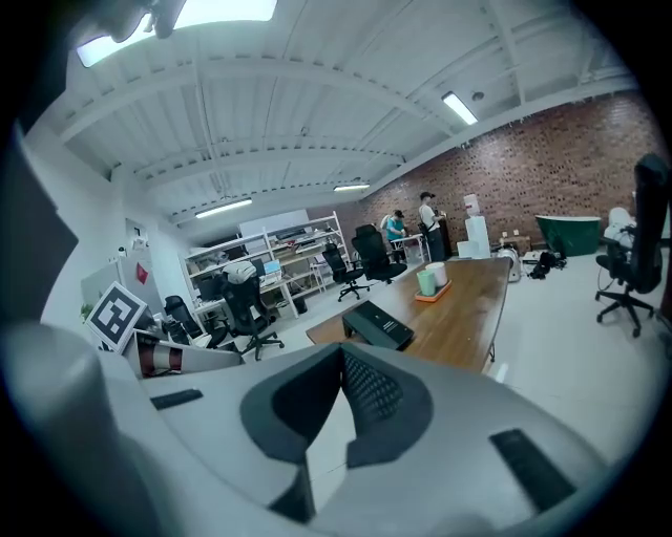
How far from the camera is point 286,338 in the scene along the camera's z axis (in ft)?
6.714

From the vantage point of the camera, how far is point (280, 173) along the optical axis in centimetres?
286.1

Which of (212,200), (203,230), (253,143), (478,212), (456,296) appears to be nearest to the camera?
(456,296)

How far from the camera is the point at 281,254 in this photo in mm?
3452

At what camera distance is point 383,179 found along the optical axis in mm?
4096

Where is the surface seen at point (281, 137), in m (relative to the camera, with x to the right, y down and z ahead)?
(-0.805, -1.865, 1.852)

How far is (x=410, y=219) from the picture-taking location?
152.03 inches

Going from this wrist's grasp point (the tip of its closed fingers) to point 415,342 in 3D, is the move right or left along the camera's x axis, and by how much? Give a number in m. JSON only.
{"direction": "right", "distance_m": 0.213}

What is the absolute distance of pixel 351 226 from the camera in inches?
208.66

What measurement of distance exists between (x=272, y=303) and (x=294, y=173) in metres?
2.872

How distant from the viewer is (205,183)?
2.097m

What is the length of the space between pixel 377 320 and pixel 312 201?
4.324m

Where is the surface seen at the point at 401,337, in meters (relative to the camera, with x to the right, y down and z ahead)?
(0.169, 0.187, 0.382)

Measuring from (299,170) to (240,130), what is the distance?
1.642 metres

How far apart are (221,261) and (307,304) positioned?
6.884 feet

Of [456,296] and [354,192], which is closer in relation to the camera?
[456,296]

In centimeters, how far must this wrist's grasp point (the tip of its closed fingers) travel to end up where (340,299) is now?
282.8

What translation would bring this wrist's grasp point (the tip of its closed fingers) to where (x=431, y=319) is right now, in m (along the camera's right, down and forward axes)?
(0.300, 0.113, 0.336)

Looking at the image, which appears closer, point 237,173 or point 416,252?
point 237,173

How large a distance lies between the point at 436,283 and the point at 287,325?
7.882 feet

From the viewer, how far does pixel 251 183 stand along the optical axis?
2.802 metres

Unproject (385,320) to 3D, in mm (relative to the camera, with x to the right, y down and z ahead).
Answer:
(139, 156, 435)

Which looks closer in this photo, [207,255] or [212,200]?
[212,200]

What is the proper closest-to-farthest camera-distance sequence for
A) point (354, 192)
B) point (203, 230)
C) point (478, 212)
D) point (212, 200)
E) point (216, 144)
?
point (216, 144) < point (478, 212) < point (212, 200) < point (203, 230) < point (354, 192)

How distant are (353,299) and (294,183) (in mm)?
3013

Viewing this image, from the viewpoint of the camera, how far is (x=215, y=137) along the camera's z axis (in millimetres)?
1337

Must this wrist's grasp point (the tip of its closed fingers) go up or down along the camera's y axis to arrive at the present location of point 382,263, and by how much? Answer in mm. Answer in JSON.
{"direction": "up", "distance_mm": 94}
